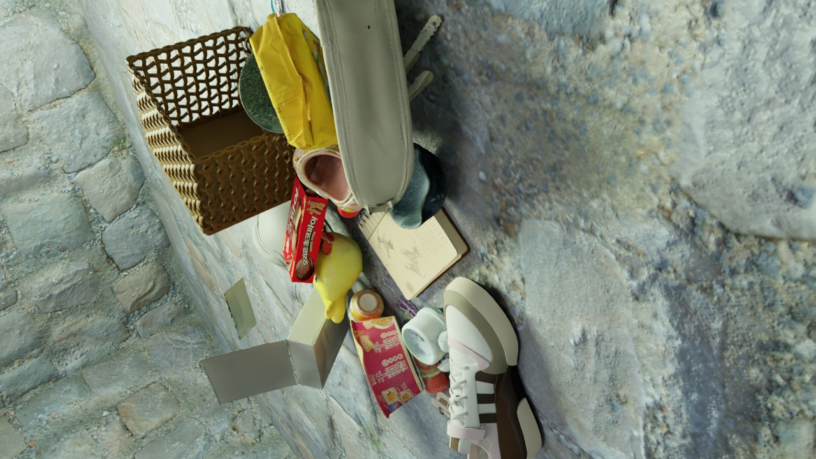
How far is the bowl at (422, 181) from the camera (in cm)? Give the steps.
Opposite edges: (434, 154), (408, 229)
Real span ≈ 10.0 cm
Apparent span = √((434 − 408)² + (229 − 154)²) = 79 px
Focal length ≈ 580 px
Distance from the camera = focal length × real span ÷ apparent span = 580 × 10.0 ÷ 79 = 73.4 cm
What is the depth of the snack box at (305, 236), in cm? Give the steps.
Opposite edges: (311, 193), (295, 282)
Real span ≈ 15.8 cm
Apparent span = √((311 − 295)² + (282 − 193)²) = 90 px
Distance from the camera = focal length × real span ÷ apparent span = 580 × 15.8 ÷ 90 = 101.8 cm
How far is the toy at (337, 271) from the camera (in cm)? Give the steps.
Opposite edges: (345, 235), (329, 319)
Real span ≈ 15.6 cm
Apparent span = √((345 − 329)² + (319 − 235)²) = 86 px
Distance from the camera = focal length × real span ÷ apparent span = 580 × 15.6 ÷ 86 = 105.2 cm
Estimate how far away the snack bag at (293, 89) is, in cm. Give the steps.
Opposite edges: (273, 13), (318, 148)
Real span ≈ 18.6 cm
Apparent span = √((318 − 273)² + (148 − 13)²) = 142 px
Distance from the camera = focal length × real span ÷ apparent span = 580 × 18.6 ÷ 142 = 76.0 cm
